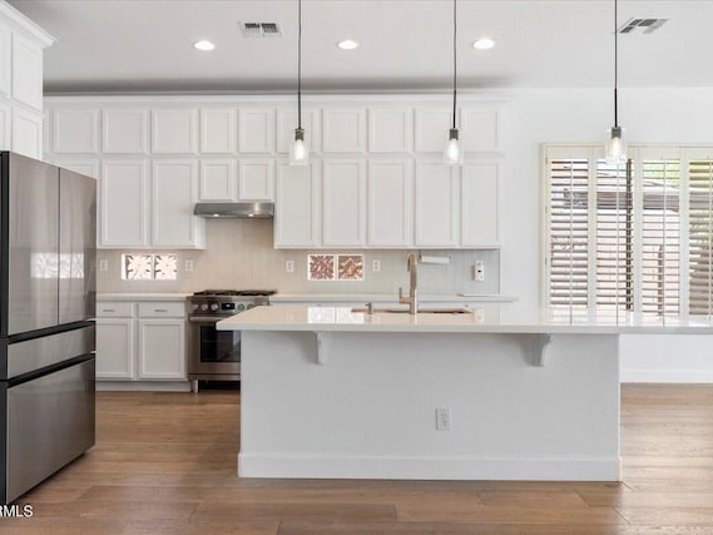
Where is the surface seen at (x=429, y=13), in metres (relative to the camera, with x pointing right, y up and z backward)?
(0.49, 1.71, -4.07)

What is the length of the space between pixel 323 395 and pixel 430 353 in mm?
614

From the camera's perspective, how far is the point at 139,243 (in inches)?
218

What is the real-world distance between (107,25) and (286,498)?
3426 mm

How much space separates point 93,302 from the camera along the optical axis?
3.60 m

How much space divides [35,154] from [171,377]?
7.36ft

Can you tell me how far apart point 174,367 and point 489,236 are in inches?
120

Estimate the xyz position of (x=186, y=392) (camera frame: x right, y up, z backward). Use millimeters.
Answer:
(-1526, -1121, -5374)

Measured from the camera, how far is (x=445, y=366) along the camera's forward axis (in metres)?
3.24

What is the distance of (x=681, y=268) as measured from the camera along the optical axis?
230 inches

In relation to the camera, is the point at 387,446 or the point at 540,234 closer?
the point at 387,446

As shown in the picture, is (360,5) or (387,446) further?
(360,5)

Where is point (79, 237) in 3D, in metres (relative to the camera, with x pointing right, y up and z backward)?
(-1.57, 0.17, -3.40)

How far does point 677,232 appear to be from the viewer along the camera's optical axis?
5.85 metres

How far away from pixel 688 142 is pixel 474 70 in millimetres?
2291

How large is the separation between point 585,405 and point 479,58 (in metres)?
3.03

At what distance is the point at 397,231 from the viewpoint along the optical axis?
5525 mm

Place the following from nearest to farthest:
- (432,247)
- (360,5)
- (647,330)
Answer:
1. (647,330)
2. (360,5)
3. (432,247)

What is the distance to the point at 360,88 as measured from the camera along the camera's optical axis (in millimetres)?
5791

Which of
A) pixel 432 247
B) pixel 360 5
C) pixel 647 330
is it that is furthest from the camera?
pixel 432 247

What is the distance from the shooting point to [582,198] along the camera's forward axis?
584 centimetres

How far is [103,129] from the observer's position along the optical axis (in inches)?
216
